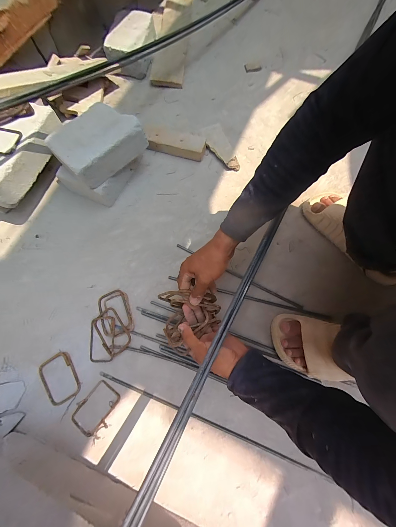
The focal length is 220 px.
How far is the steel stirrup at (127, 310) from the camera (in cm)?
53.5
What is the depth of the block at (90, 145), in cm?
54.9
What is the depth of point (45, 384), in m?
0.49
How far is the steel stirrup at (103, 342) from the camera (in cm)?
51.1
